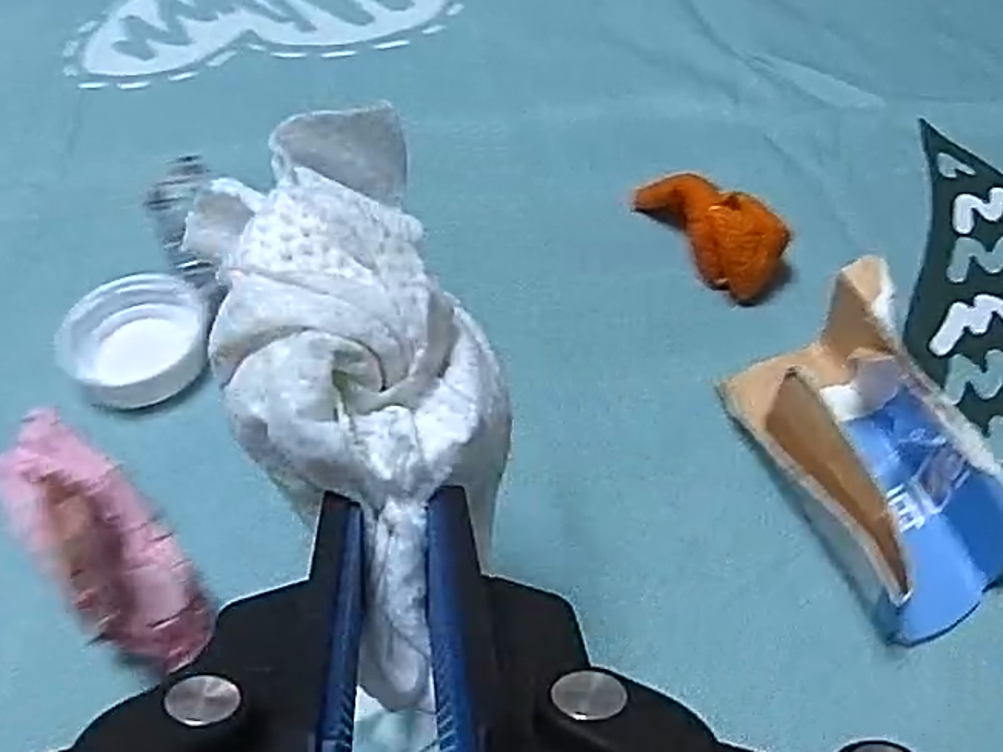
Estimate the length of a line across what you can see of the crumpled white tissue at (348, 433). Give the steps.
Actual span ≈ 3.6 cm
Edges: (260, 470), (502, 370)
Span in the image = sqrt((502 - 260)^2 + (470 - 370)^2) = 262 px
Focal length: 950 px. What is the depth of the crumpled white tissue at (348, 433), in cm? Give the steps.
Depth = focal length * actual span / span in the image = 950 * 3.6 / 262 = 13.1 cm
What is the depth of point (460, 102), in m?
0.33
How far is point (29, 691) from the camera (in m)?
0.19
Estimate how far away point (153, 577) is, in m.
0.18
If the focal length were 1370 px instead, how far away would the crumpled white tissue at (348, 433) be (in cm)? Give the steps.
Depth = focal length * actual span / span in the image = 1370 * 3.6 / 262 = 18.8 cm
